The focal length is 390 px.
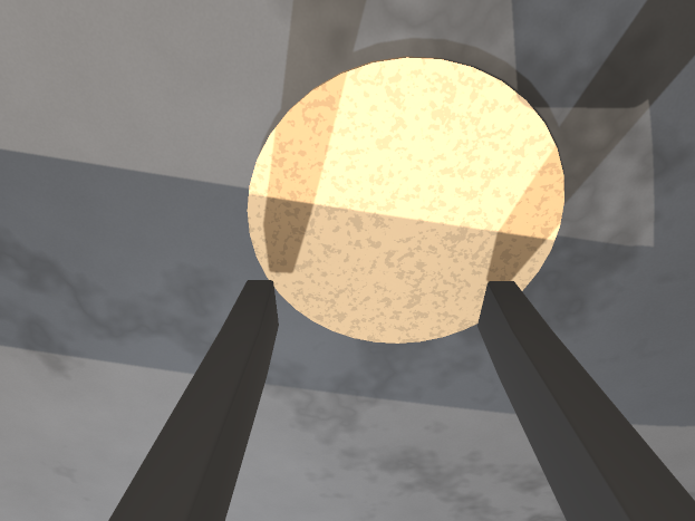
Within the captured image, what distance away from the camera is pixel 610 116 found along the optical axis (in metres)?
0.108

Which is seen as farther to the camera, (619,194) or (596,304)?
(596,304)

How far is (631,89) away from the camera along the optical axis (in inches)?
4.12

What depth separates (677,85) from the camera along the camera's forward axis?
10.4 centimetres

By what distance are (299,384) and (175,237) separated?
83mm

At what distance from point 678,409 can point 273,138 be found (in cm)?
20.5

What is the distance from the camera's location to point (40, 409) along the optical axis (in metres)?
0.187

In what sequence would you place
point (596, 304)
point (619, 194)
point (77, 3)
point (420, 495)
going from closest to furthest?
point (77, 3) < point (619, 194) < point (596, 304) < point (420, 495)

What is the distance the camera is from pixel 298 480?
0.700 feet

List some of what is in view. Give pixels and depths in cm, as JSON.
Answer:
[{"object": "coaster", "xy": [404, 199], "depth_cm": 11.9}]

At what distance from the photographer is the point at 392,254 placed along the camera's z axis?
0.425 ft

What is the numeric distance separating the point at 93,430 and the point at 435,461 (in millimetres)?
175

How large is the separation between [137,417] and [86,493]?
9.1cm

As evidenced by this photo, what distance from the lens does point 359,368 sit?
0.165 m

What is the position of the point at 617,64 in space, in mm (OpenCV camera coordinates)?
(70, -51, 101)

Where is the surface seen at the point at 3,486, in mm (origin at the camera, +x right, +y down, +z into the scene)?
(-204, 134, 228)

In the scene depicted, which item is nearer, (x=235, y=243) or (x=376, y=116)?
(x=376, y=116)

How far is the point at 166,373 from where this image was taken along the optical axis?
0.559 ft
